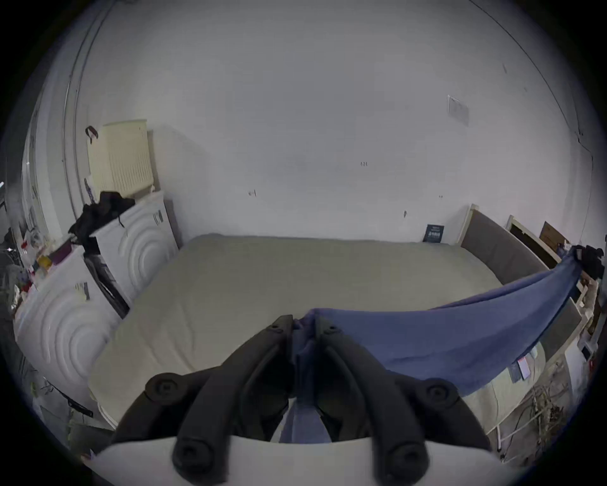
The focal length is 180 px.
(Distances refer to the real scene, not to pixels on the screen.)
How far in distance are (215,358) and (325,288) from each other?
0.50m

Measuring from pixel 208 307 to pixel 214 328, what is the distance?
11.2cm

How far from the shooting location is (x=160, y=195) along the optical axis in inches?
34.49

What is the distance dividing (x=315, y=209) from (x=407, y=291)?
0.69m

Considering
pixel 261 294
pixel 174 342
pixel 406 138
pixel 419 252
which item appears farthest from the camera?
pixel 419 252

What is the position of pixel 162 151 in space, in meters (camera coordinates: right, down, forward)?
(-0.949, -0.622, 0.856)

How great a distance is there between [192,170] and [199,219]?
0.35 m

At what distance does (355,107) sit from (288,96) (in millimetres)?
363

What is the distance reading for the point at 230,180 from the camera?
985 mm

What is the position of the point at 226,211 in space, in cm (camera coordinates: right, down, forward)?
(-50.3, -20.9, 109.2)

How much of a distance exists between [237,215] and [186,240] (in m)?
0.53

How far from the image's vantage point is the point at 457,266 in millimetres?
851

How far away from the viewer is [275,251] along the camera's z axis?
0.98m

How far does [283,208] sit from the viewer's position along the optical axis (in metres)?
1.08

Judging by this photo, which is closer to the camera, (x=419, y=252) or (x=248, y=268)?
(x=248, y=268)

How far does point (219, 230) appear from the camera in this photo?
3.812ft

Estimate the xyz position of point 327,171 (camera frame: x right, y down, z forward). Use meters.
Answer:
(0.134, -0.409, 0.956)

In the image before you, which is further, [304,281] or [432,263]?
[432,263]

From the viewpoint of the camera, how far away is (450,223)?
1.08 m

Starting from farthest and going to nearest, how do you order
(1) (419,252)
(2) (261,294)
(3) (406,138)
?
1. (1) (419,252)
2. (3) (406,138)
3. (2) (261,294)

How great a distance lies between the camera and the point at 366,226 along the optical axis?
112.6 cm

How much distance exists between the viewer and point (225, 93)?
707 millimetres

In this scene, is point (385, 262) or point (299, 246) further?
point (299, 246)
